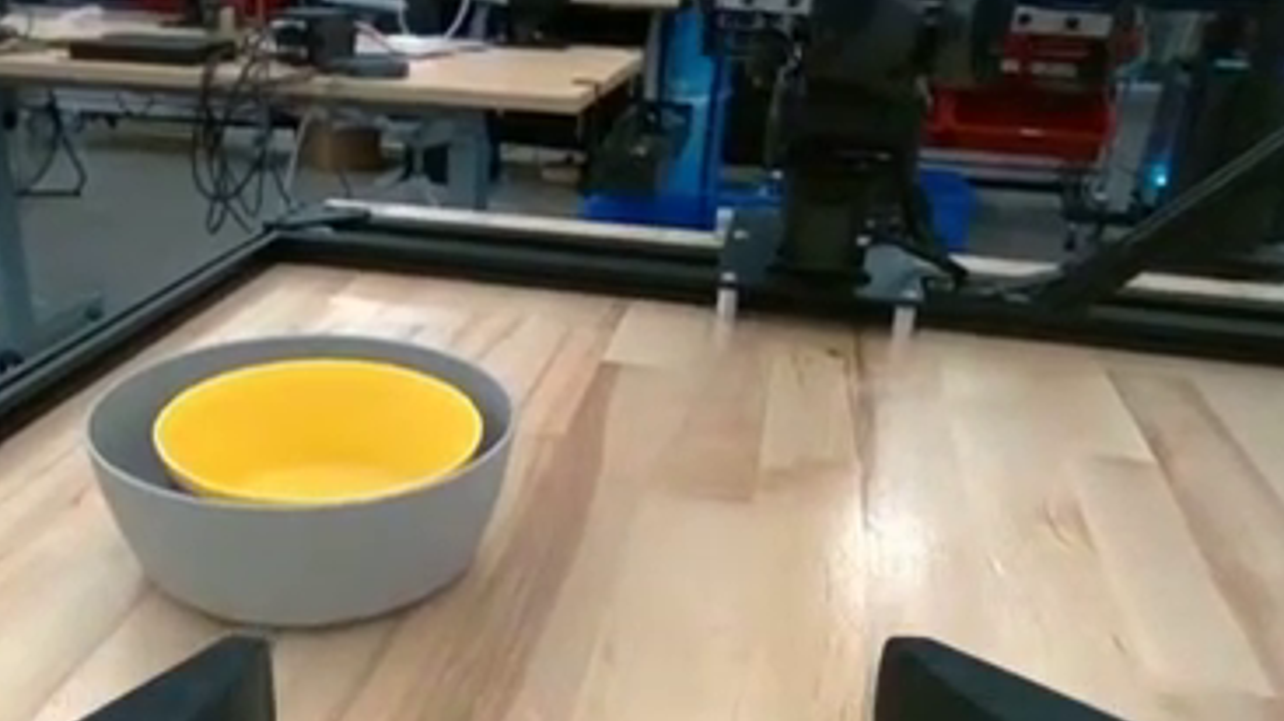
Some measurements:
**Question:** As seen in the frame, should the grey bowl at <274, 565> be carried up or down to reach the yellow bowl at <306, 432>?
**Answer:** up

**Question:** Is the grey bowl at <274, 565> more than 6 centimeters wide from edge to edge? Yes or no?
**Answer:** Yes

**Question:** If we moved the grey bowl at <274, 565> instead of the camera, which way sideways would it need to go to be horizontally centred in the photo?
**Answer:** right

